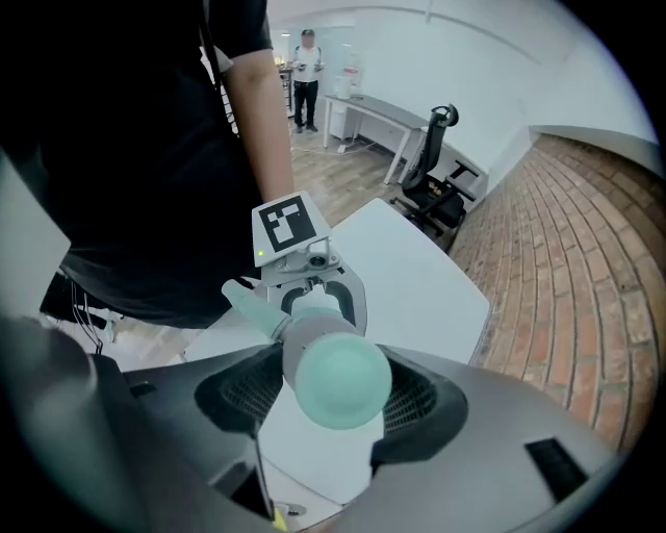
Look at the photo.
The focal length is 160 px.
distance between the spot at 276,294 and the white tabletop @ 416,292: 396 millimetres
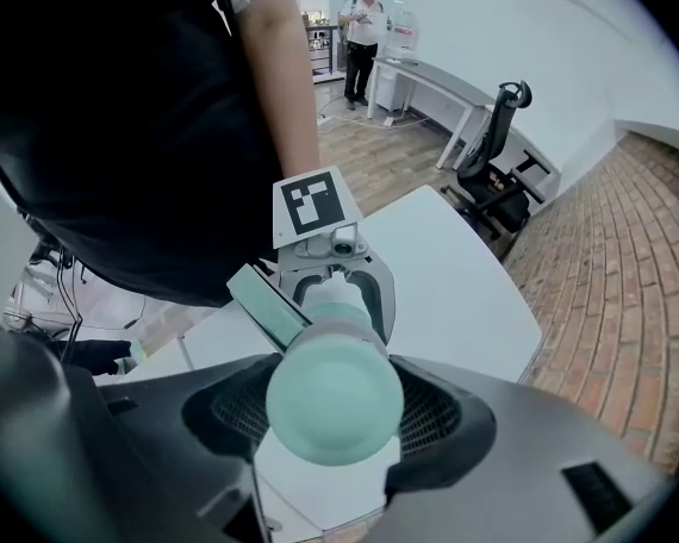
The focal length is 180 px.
distance between the spot at 280,266 and the spot at 346,249: 75 millimetres
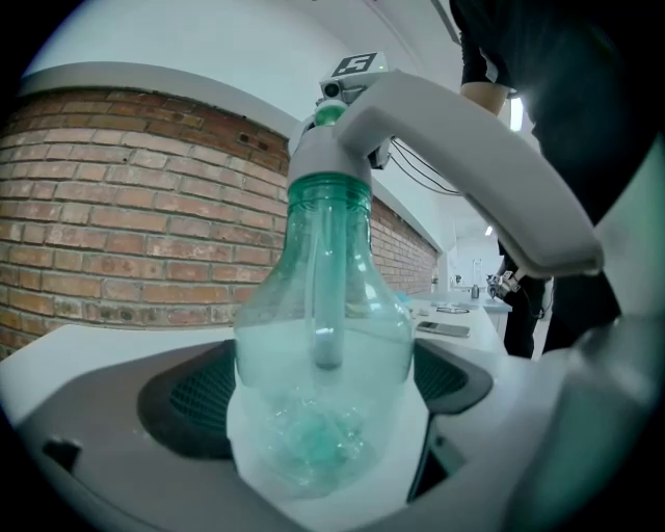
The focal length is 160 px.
distance between the spot at 421,219 and the spot at 278,179: 1320 millimetres
